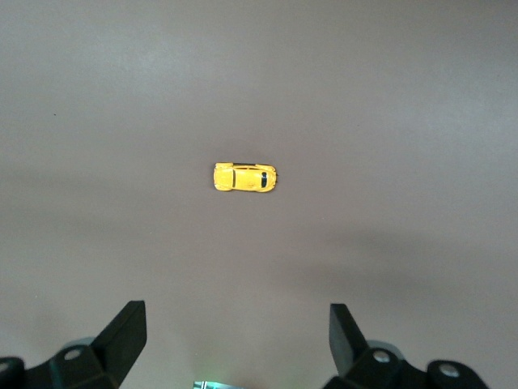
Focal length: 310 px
Question: In this wrist-cam shot, should you move up or down to point straight at the yellow beetle car located at x=248, y=177? Tell me briefly.
Answer: Needs to go up.

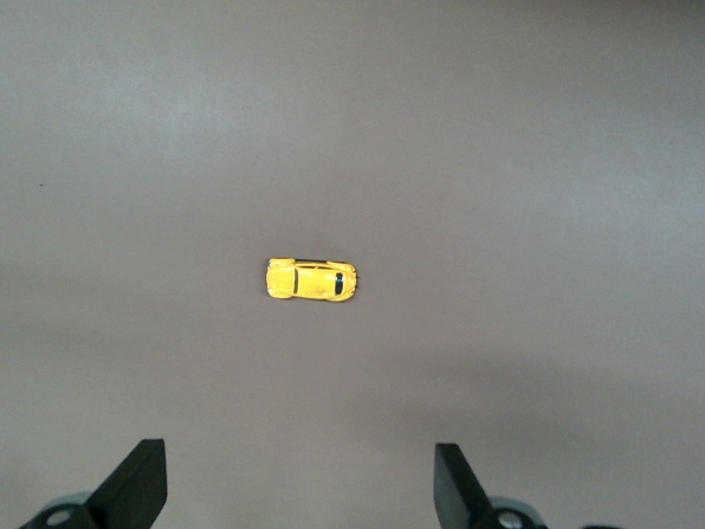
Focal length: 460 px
Question: In this wrist-cam shot, should you move up or down to point straight at the yellow beetle car located at x=329, y=281? Tell me briefly.
Answer: Needs to go up.

